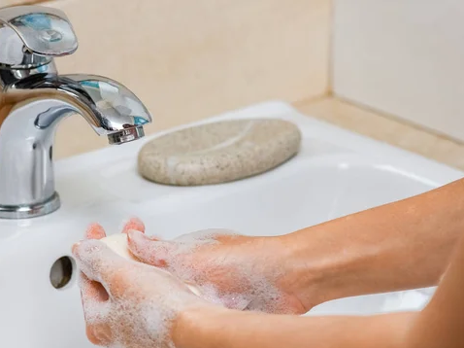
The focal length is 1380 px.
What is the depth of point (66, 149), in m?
1.13
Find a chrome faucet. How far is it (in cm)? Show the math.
Pixel: (39, 107)
Opposite edges: (33, 216), (45, 8)
Apparent size = √((45 − 33)² + (216 − 8)²) = 208 px
Actual size ≈ 14.5 cm
Depth = focal length × actual size / apparent size = 1380 × 14.5 / 208 = 96.2 cm
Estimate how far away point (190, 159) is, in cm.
107.5
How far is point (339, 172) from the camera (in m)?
1.13
